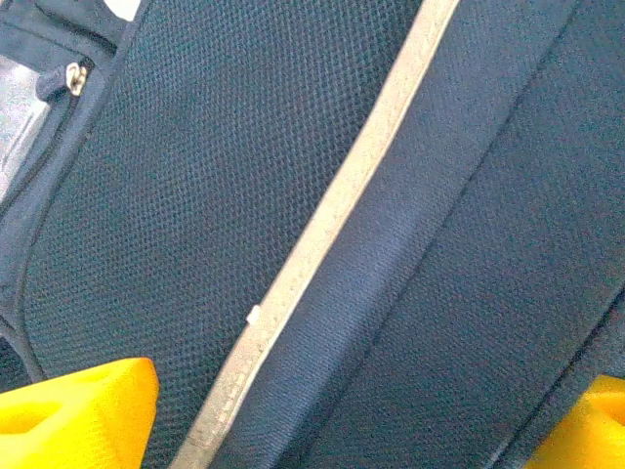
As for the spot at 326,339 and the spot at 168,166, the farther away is the spot at 168,166.
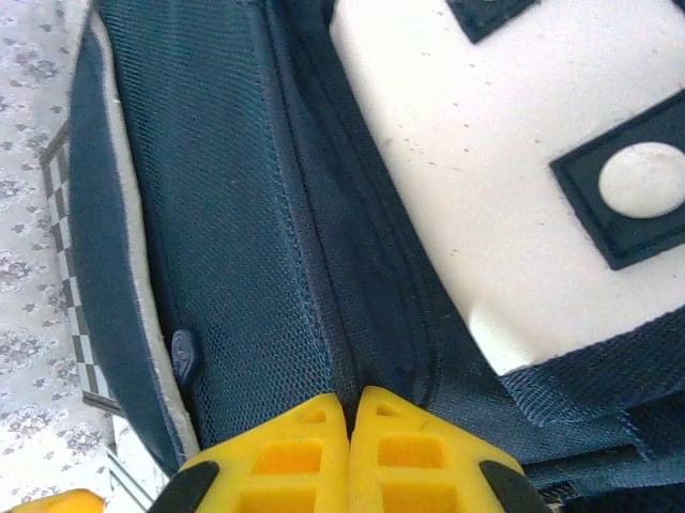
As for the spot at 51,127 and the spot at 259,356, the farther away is the spot at 51,127.
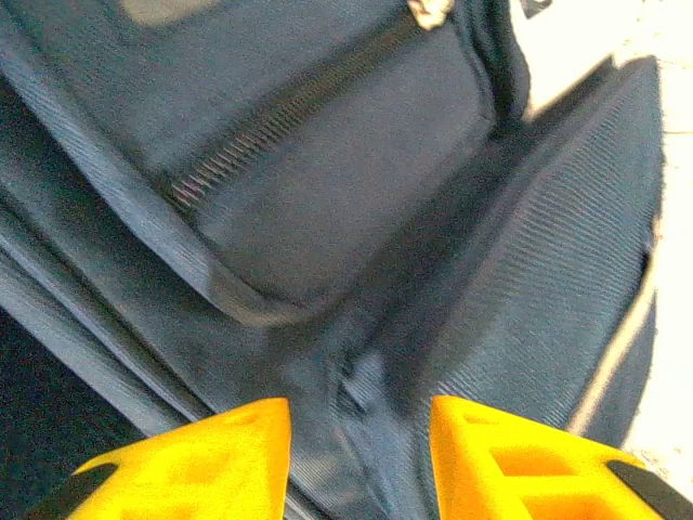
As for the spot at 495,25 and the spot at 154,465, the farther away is the spot at 495,25.
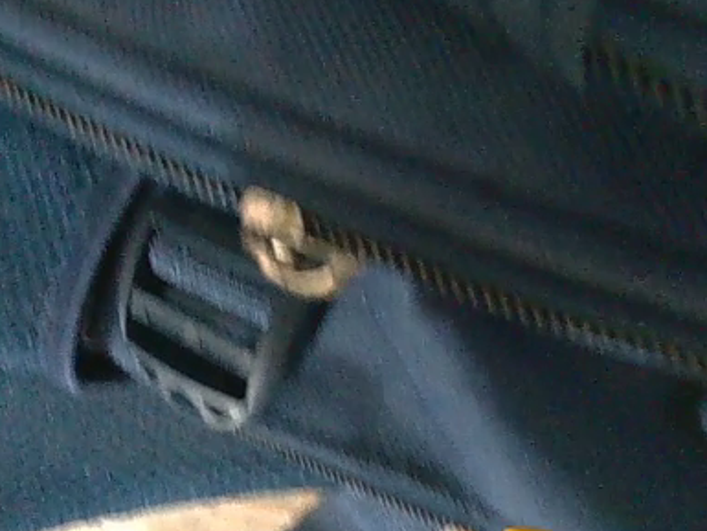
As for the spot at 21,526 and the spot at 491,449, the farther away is the spot at 21,526.
